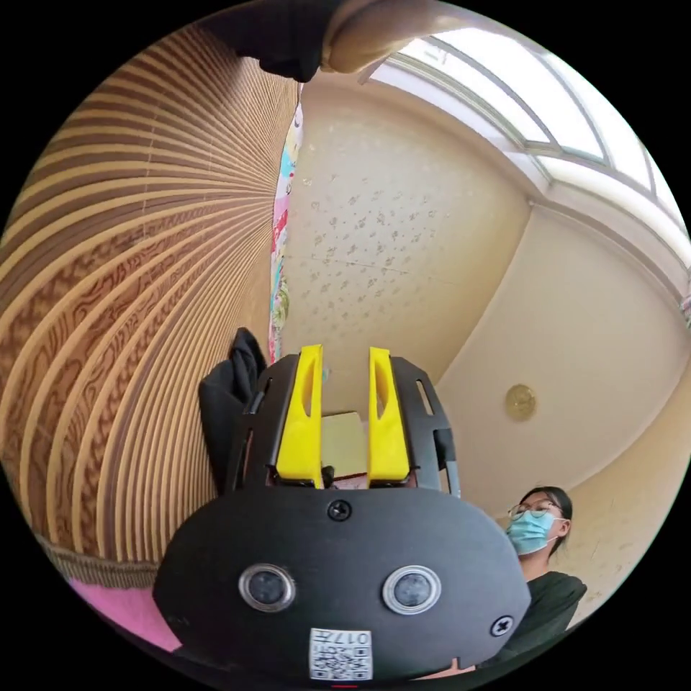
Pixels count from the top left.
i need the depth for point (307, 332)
Roughly 87.8 in from the viewpoint.
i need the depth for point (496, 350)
Roughly 101.7 in from the viewpoint.
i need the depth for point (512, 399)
Roughly 88.2 in from the viewpoint.
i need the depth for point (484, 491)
Roughly 91.1 in from the viewpoint.
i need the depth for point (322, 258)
Roughly 66.5 in from the viewpoint.
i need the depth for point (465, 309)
Roughly 101.6 in from the viewpoint.
